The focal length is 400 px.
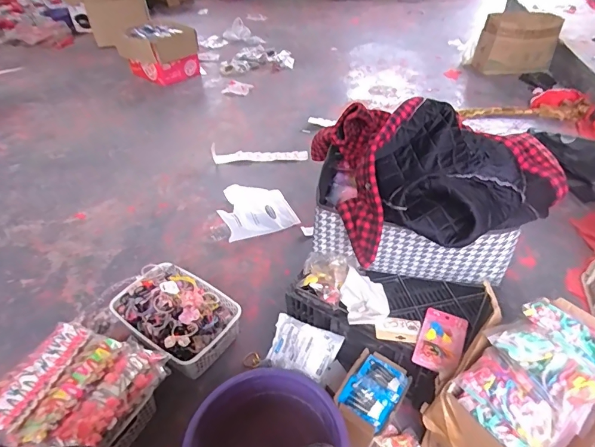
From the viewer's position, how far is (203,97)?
84.72 inches

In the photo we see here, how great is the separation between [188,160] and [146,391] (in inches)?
40.12

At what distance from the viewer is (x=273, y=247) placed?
1.261 meters

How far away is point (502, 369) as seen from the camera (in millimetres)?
600

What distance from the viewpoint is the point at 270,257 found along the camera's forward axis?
4.009ft

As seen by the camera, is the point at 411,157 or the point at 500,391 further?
the point at 411,157

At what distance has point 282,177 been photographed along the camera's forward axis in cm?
155.2

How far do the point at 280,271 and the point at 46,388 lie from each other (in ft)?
2.060

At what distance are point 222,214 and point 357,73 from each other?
1539 mm

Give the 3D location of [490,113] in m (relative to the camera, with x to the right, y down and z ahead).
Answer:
(0.937, -0.534, 1.918)

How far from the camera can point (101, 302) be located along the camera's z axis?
111.6 centimetres

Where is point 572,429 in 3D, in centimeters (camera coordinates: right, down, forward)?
(38.7, 29.0, 55.6)

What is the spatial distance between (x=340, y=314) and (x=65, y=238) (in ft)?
3.419

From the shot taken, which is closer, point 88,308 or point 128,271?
point 88,308

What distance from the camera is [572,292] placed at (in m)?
1.082

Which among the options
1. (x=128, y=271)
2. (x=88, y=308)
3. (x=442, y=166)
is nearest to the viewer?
(x=442, y=166)

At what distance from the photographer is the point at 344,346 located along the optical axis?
880 millimetres

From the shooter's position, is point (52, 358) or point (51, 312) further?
point (51, 312)

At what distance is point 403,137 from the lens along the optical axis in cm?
72.6

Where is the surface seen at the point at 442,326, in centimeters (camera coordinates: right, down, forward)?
(29.2, 20.7, 79.4)

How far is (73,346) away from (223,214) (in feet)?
2.017

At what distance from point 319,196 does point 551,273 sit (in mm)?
789

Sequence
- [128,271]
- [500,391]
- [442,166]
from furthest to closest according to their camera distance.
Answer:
[128,271]
[442,166]
[500,391]
